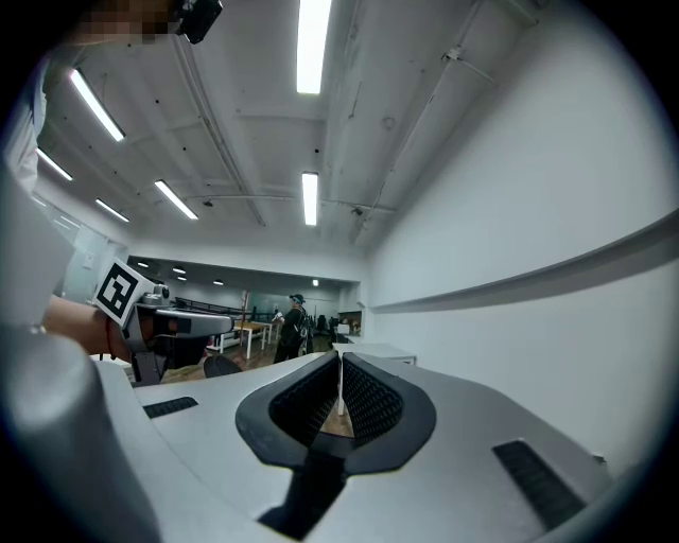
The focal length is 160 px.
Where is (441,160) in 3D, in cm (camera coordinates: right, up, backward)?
(142.5, 157.6, -175.9)

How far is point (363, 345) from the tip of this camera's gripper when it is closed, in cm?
293.6

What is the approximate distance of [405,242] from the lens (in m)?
2.67

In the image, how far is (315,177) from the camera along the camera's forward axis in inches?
90.28

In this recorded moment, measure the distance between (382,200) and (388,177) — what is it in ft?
2.25

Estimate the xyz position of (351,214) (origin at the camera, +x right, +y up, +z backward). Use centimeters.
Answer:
(29.2, 151.2, -403.8)

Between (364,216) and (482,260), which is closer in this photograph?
(482,260)

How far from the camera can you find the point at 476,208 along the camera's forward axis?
1.22 m

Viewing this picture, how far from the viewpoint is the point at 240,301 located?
5.04m

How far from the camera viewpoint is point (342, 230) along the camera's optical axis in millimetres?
4793

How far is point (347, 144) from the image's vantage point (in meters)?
2.30

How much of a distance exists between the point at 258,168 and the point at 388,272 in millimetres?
3560

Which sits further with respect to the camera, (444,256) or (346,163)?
(346,163)

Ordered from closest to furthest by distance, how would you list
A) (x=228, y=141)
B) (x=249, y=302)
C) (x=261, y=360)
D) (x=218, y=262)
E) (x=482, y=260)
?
(x=482, y=260)
(x=228, y=141)
(x=261, y=360)
(x=218, y=262)
(x=249, y=302)

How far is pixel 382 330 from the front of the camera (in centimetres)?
314.7

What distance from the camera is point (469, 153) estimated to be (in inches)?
49.04

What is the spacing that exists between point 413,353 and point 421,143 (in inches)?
120.34

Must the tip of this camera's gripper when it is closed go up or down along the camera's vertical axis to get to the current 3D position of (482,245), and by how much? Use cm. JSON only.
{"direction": "up", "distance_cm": 29.7}

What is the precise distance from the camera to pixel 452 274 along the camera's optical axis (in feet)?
4.95

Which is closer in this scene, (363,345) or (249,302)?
(363,345)

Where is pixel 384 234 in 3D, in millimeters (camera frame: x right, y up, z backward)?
(1082, 924, -3797)

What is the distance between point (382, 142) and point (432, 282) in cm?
235.6

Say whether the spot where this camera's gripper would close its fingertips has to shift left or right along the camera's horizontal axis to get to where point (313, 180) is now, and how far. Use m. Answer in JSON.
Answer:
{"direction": "left", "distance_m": 0.428}

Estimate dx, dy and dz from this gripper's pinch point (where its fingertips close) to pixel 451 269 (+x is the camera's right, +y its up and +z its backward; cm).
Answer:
(120.7, 8.1, -142.5)

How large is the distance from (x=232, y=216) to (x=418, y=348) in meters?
5.73

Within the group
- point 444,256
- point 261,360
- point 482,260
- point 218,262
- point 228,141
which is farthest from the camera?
point 218,262

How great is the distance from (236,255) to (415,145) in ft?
16.20
